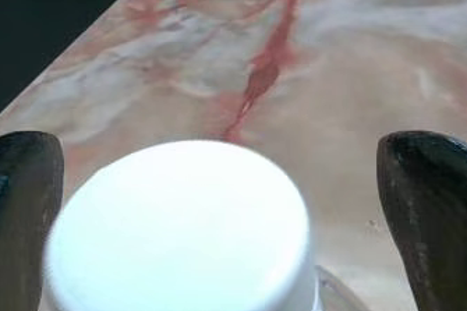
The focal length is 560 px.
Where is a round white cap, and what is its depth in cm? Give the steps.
Pixel: (183, 283)
Endpoints: (53, 304), (312, 267)
Span in the image = √((312 - 53)² + (304 - 267)²) = 262 px
True span ≈ 3.0 cm
Depth = focal length × true span / span in the image = 560 × 3.0 / 262 = 6.4 cm
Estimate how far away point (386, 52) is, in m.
0.31
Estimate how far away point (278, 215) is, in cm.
6.9
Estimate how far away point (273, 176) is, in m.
0.07
